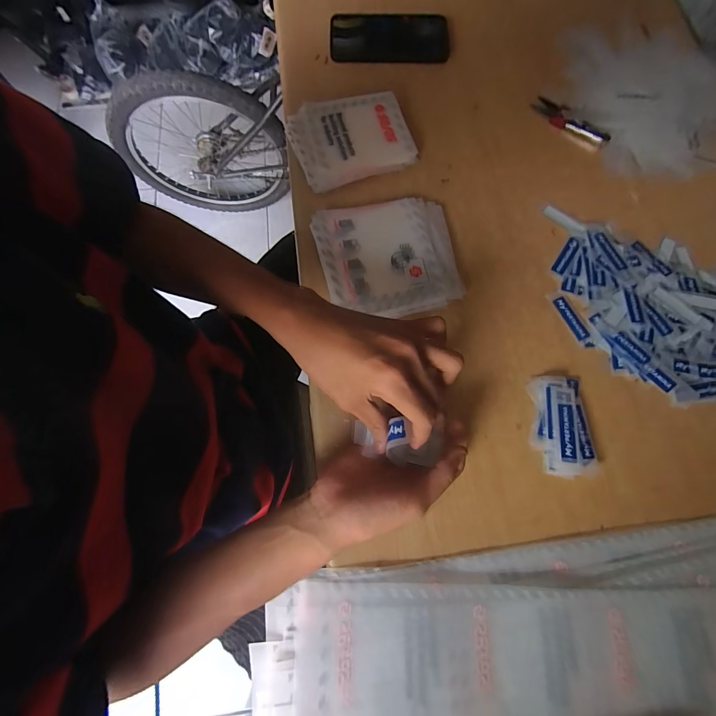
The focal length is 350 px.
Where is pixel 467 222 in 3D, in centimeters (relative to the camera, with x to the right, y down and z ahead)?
(12.5, -15.5, 40.0)

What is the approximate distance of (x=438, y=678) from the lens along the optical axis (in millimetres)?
273

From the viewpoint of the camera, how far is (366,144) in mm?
403

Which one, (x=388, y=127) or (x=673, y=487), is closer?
(x=673, y=487)

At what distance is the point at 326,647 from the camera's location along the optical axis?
0.283 metres

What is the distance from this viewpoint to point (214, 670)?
38.40 inches

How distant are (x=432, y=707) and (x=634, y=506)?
0.239 metres

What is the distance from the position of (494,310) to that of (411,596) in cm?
27.4

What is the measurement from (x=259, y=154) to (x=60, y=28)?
120.3cm

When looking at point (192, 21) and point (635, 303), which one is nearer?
point (635, 303)

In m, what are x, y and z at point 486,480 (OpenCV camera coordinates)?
(0.119, 0.113, 0.324)

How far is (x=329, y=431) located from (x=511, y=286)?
244mm

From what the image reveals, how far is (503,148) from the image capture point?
1.412ft

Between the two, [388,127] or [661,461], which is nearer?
[661,461]

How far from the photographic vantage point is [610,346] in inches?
13.94

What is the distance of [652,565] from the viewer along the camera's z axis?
299 millimetres

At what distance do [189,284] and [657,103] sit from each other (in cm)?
60.5

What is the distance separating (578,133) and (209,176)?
0.940m

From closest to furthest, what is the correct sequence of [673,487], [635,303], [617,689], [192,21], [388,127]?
[617,689], [673,487], [635,303], [388,127], [192,21]

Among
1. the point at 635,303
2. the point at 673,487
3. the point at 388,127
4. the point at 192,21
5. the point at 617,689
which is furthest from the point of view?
the point at 192,21

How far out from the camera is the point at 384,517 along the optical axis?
246 millimetres

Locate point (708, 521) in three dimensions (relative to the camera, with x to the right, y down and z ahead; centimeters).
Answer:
(31.2, 14.6, 31.2)

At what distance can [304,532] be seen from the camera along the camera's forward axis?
25.6cm
